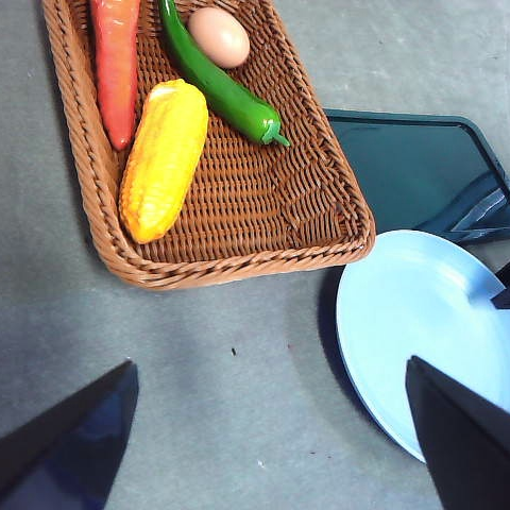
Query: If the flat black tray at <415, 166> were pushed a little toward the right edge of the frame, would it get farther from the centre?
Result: Yes.
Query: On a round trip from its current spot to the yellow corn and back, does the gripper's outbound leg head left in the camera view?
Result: Yes.
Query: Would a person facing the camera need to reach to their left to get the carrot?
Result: No.
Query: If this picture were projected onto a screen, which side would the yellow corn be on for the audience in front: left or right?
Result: Left.
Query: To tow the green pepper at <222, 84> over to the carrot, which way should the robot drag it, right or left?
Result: Left.
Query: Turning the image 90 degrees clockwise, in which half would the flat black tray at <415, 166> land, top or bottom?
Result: Bottom.
